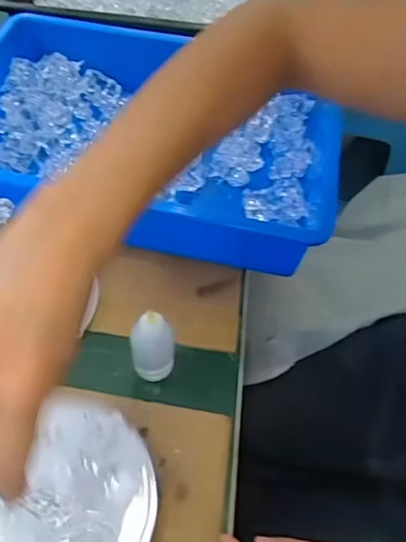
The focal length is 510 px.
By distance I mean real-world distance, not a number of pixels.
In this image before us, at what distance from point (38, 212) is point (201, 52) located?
14.6 cm

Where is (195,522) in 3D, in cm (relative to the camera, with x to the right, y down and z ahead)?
(-0.6, 19.1, 40.5)

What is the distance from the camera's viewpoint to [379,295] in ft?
3.759

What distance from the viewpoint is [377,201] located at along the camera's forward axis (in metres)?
1.138

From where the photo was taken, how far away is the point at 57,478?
33.6cm

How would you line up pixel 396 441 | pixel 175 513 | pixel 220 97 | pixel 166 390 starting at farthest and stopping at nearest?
pixel 396 441 > pixel 166 390 > pixel 175 513 > pixel 220 97

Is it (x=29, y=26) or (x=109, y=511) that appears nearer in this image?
(x=109, y=511)

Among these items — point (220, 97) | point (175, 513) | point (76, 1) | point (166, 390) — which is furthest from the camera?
point (76, 1)

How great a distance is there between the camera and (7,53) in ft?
1.930

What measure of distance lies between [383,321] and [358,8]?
0.433m

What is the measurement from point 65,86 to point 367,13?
425 mm

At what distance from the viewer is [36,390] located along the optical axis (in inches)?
8.24

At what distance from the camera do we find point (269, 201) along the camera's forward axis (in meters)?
0.554

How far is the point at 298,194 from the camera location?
55.9cm

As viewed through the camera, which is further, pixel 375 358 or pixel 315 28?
pixel 375 358

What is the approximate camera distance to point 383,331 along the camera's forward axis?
0.633 metres

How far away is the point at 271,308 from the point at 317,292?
11.1cm

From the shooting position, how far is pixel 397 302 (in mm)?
1138

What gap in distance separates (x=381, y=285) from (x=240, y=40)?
3.095ft

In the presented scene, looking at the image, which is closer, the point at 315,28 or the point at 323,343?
the point at 315,28

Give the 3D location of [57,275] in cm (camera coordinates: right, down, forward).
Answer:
(-6.5, 0.2, 22.5)

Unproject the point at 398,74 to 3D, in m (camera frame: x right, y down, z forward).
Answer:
(0.115, -0.115, 0.295)

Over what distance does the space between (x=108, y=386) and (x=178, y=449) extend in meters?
0.085
